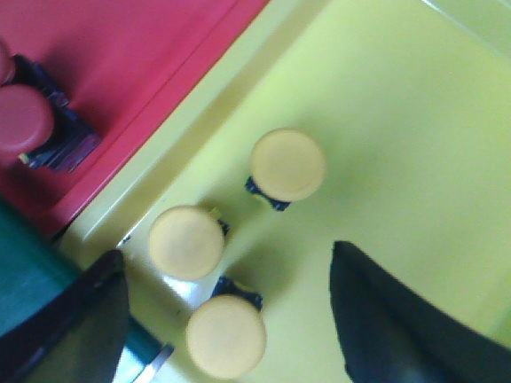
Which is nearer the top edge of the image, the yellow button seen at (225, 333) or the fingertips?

the fingertips

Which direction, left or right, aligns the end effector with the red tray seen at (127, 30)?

left

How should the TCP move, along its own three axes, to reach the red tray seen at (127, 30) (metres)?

left 0.074 metres, up 0.048 metres and forward 0.228 metres

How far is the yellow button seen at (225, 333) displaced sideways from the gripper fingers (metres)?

left 0.003 metres

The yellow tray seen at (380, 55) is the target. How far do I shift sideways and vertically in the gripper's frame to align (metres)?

right 0.103 metres and up 0.032 metres

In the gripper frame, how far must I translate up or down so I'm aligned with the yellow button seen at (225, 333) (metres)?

down 0.080 metres

